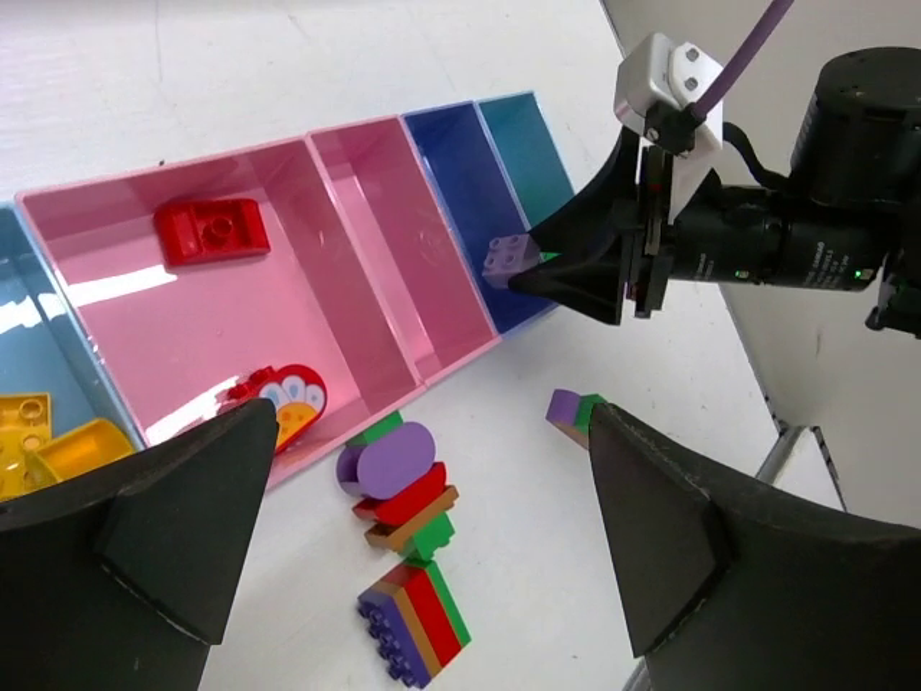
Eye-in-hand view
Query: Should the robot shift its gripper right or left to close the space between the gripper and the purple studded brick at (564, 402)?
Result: right
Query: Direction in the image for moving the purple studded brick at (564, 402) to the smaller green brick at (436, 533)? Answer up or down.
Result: down
